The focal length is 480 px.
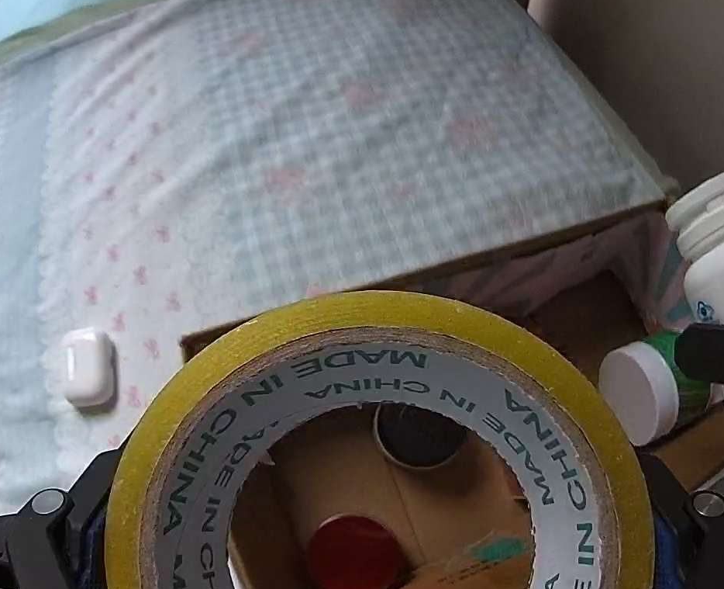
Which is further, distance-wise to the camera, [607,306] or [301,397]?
[607,306]

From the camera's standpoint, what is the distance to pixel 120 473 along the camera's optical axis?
7.8cm

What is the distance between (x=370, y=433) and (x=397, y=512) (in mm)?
59

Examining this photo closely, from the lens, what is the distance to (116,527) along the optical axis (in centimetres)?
7.3

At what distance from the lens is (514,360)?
0.276 feet

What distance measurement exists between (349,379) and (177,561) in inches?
2.05

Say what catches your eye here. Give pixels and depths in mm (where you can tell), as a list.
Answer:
- red-lidded jar [353, 558]
- yellow tape roll [132, 496]: 75 mm
- white earbud case [89, 368]: 304 mm
- open cardboard box [458, 271]: 274 mm

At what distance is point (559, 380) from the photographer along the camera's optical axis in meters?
0.082

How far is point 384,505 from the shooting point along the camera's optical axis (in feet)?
0.989

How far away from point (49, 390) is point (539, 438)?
354 millimetres

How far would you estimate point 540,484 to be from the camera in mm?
93

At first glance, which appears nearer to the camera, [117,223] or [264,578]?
[264,578]

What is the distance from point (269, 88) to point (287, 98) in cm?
2.7

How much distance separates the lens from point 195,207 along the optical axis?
383mm

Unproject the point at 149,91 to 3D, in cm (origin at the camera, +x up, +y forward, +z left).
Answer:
(21.4, 43.4, 22.4)

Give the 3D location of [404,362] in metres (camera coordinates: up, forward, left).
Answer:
(-0.013, 0.092, -0.008)

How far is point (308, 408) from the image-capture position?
0.331 feet
